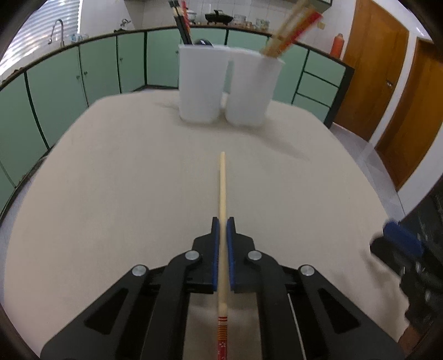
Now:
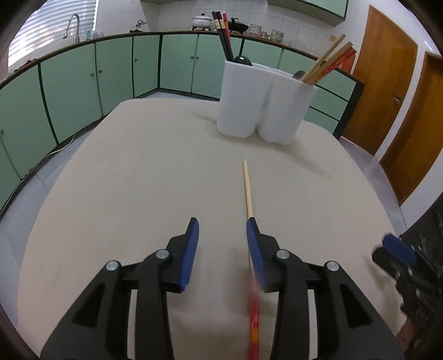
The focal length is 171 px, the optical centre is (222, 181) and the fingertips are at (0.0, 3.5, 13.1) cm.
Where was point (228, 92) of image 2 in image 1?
[185, 76]
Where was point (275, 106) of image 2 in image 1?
[237, 85]
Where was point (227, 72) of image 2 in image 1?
[182, 55]
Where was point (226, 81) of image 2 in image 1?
[183, 65]
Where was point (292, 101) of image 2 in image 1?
[255, 77]
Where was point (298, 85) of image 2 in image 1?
[260, 59]
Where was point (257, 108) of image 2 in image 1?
[218, 89]
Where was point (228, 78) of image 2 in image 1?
[184, 62]
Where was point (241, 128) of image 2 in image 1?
[204, 112]
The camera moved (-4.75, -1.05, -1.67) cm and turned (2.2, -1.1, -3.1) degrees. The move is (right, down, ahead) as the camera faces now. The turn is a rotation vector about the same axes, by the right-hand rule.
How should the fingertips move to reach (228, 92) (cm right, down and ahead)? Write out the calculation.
Match in image 1: (185, 76)
Lens distortion: too large to triangulate
Estimated depth ≈ 22.0 cm
Right of the camera ≈ 0.7 cm
Down from the camera ≈ -12.8 cm
From the fingertips = (right, down, depth) − fingertips = (0.7, -12.8, 22.0) − (0.0, 3.5, 13.1) = (0.7, -16.3, 8.9) cm
Between the fingers? no
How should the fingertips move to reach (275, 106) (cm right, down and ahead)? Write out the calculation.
Match in image 1: (237, 85)
Lens distortion: too large to triangulate
Estimated depth ≈ 23.4 cm
Right of the camera ≈ 8.0 cm
Down from the camera ≈ -11.6 cm
From the fingertips = (right, down, depth) − fingertips = (8.0, -11.6, 23.4) − (0.0, 3.5, 13.1) = (8.0, -15.1, 10.3) cm
Between the fingers? no
